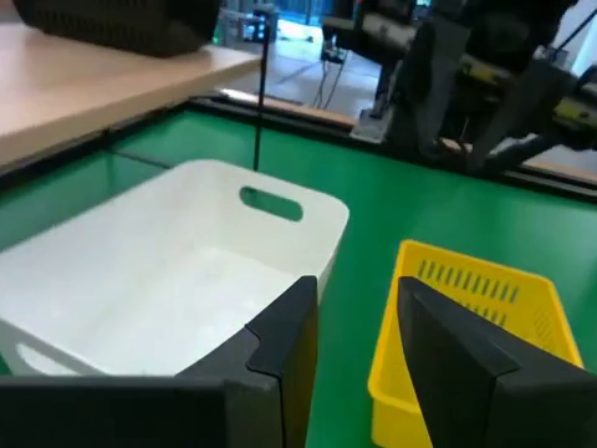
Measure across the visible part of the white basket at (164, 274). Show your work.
Actual span ≈ 21.8 cm
Edge pixels: (1, 354), (328, 195)
Apparent span = √((328 − 1)² + (354 − 195)²) = 364 px
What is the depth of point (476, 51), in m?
0.27
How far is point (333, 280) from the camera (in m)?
0.37
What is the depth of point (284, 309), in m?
0.08
